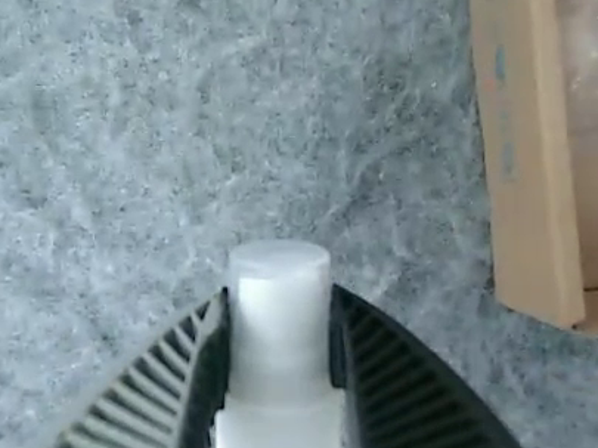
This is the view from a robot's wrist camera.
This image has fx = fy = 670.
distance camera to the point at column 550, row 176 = 13.1 centimetres
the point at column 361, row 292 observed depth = 17.9 centimetres
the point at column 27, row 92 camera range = 18.5 centimetres
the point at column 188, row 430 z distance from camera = 9.5 centimetres
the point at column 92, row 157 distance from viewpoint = 18.3 centimetres
